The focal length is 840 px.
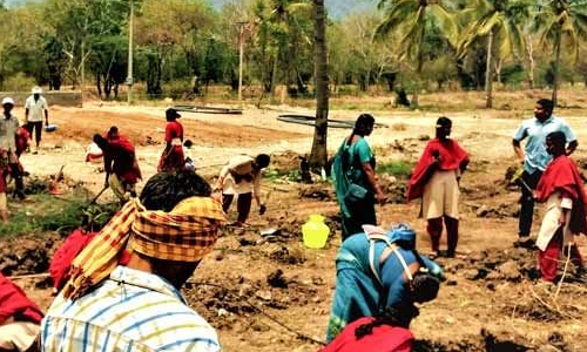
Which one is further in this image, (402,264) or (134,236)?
(402,264)

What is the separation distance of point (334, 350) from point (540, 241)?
3308mm

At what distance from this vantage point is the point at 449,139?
8.81 m

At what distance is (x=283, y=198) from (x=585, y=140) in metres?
12.3

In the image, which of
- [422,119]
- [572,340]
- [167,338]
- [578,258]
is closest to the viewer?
[167,338]

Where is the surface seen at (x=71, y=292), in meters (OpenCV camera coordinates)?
(-0.54, 0.28, 1.97)

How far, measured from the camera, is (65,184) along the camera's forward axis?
1357cm

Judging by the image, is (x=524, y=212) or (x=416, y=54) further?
(x=416, y=54)

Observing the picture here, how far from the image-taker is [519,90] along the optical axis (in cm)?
5508

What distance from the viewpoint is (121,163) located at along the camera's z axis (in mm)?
10885

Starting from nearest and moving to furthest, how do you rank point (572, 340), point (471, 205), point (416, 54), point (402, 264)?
point (402, 264), point (572, 340), point (471, 205), point (416, 54)

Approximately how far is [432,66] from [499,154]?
3862cm

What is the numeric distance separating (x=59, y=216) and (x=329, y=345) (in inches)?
240

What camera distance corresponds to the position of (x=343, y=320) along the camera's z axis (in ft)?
18.6

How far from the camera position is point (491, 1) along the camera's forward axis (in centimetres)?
4074

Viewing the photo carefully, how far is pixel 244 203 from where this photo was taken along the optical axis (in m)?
10.7

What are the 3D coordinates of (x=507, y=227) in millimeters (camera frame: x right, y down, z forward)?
(2816, 688, 11381)

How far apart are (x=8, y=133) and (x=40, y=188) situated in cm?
124

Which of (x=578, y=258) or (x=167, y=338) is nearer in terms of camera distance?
(x=167, y=338)

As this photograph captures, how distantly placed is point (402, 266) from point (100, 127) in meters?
18.7

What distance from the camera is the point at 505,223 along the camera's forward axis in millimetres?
11639

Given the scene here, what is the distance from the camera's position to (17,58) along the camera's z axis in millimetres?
41559

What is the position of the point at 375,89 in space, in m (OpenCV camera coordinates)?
(5.17, -5.48, 55.29)
